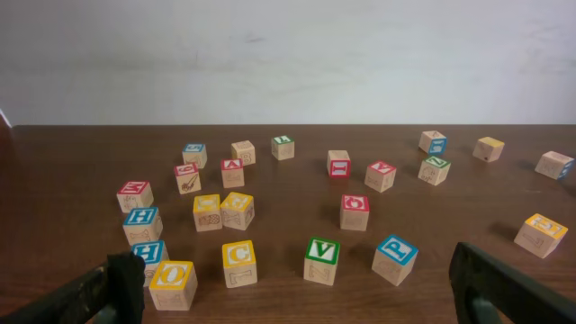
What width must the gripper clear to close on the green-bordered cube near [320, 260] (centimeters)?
It's about 3.0 cm across.
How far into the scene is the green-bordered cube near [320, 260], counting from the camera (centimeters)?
I'd say 27.6 cm.
